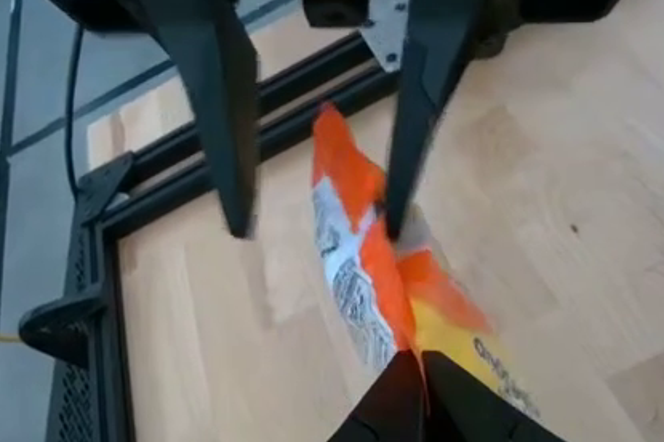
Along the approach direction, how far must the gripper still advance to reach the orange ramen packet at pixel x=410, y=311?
18 mm

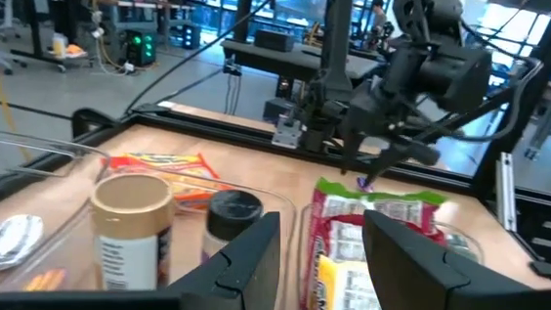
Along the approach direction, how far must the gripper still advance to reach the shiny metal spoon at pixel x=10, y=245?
148 mm

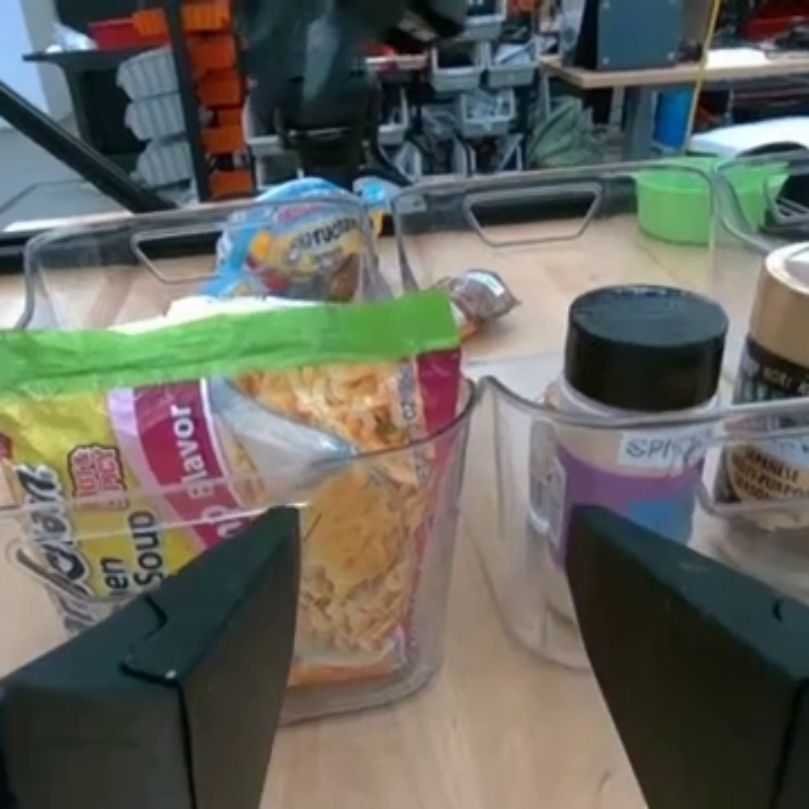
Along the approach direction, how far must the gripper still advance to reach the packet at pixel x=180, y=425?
54 mm

